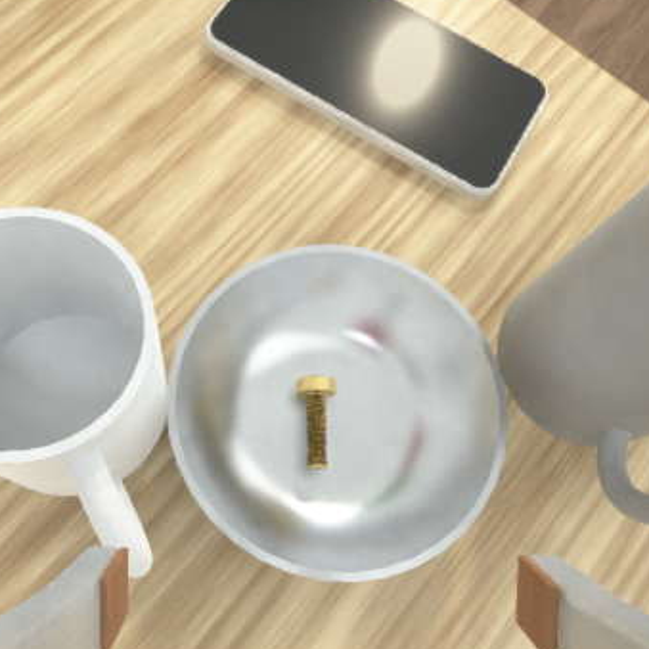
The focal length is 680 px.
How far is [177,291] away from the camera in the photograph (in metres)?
0.28

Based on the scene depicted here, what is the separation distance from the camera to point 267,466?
0.26 m

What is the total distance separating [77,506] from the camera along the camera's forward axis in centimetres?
24.6

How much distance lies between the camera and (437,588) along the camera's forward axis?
0.853 feet

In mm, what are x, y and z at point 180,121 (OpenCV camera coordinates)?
(-65, -91, 310)

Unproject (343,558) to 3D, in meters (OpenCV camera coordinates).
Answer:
(0.006, 0.082, 0.235)

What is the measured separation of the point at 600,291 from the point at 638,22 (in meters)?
1.41

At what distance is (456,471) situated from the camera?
0.26 meters

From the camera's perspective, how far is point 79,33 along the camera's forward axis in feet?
1.04

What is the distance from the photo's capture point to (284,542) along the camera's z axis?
0.23 m

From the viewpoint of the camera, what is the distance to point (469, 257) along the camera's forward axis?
1.024 feet
